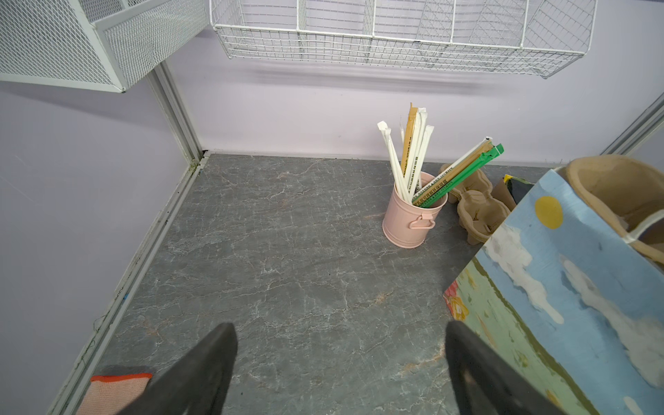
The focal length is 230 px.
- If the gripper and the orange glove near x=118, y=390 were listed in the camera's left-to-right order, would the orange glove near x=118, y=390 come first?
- yes
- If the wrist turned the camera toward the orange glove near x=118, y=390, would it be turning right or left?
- left
